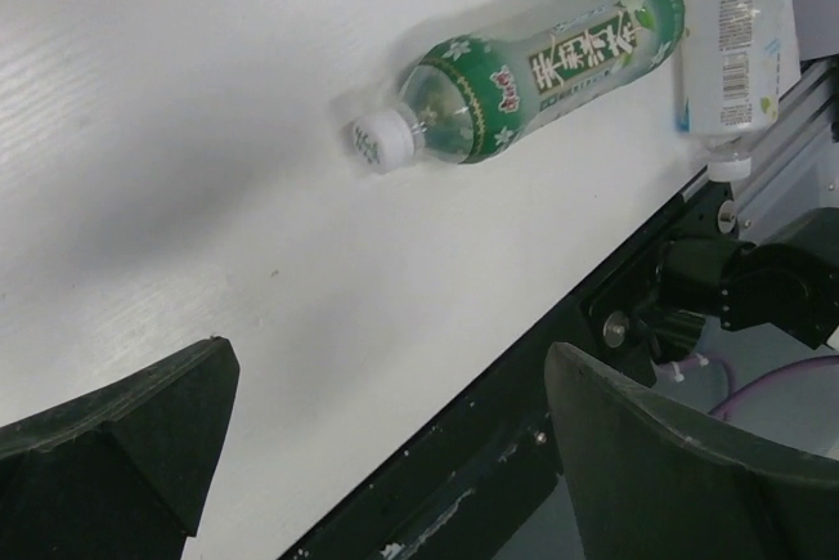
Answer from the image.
When shrinking the frame from the left edge only, which survives the crop longest, the white cap at (381, 129) or the bottle at (510, 76)?
Options: the bottle | the white cap
the bottle
From the camera's view, is the claim 'the white cap at (381, 129) is not right of the bottle at (510, 76)' mistaken?
Options: no | yes
no
